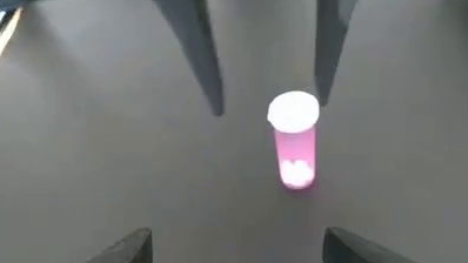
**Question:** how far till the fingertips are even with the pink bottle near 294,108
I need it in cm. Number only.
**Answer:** 11.2

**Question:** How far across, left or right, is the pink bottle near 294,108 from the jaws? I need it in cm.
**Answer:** right by 4.1

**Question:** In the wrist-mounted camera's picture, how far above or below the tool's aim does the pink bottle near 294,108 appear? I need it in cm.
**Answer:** up by 1.7

